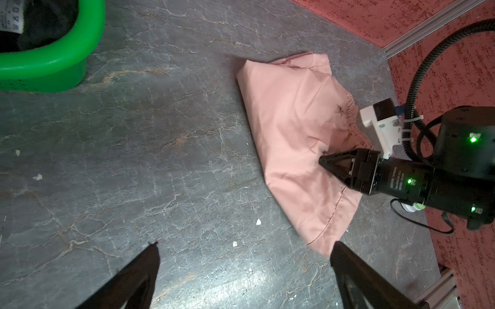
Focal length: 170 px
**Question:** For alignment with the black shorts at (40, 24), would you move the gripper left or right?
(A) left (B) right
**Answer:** (A)

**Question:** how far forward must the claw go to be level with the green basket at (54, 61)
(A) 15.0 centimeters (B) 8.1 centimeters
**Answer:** (B)

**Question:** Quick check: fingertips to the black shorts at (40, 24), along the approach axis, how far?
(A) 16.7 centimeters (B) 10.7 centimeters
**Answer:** (B)

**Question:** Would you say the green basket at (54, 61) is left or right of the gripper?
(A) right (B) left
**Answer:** (B)

